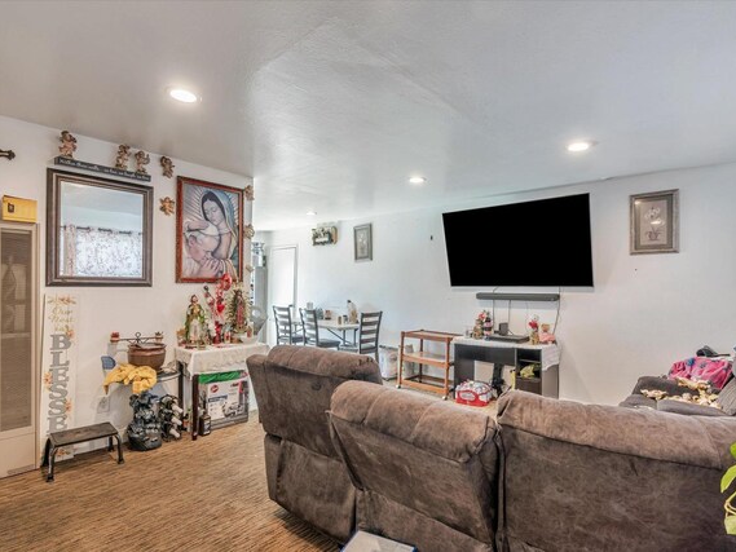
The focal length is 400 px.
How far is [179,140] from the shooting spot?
3024 mm

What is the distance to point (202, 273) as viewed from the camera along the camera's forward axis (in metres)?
3.67

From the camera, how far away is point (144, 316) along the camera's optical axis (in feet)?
10.8

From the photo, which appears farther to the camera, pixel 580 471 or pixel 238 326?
pixel 238 326

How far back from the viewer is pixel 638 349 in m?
3.78

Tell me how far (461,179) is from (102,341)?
3438 millimetres

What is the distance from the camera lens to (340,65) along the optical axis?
1919 millimetres

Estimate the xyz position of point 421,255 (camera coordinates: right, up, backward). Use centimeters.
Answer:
(74, 29, -551)

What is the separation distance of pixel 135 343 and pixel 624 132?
12.9 ft

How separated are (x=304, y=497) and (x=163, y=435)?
6.15 ft

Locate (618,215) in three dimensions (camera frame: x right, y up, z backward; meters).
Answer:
(2.49, 0.60, -3.94)

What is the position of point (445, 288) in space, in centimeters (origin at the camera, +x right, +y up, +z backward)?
(103, -17, -526)

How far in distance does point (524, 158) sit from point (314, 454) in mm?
2779

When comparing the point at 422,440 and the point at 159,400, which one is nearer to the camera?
the point at 422,440

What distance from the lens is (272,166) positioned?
3640 millimetres

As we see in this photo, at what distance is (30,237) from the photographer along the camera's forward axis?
105 inches

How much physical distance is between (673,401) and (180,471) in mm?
3213

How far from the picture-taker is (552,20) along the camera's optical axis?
61.5 inches

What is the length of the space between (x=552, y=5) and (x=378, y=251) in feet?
15.1

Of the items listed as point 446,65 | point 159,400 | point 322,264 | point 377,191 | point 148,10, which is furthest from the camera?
point 322,264

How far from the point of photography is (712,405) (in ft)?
8.45

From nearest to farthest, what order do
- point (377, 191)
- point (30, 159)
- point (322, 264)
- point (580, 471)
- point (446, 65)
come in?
point (580, 471)
point (446, 65)
point (30, 159)
point (377, 191)
point (322, 264)
